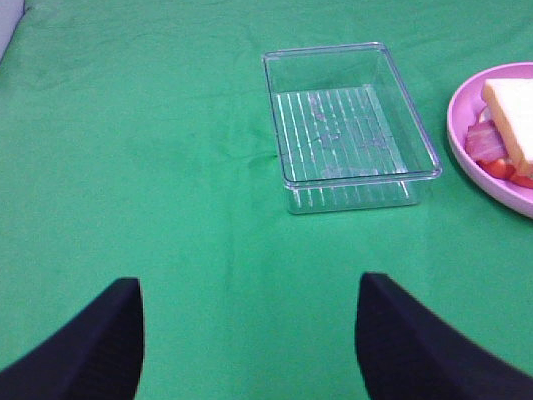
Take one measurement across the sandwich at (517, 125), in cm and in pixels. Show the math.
Real size ≈ 10.2 cm
Endpoints: (517, 79), (517, 184)
Size in pixels = 184 - 79 = 105 px
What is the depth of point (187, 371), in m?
0.359
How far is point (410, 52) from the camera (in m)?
0.601
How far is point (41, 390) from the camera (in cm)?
7.2
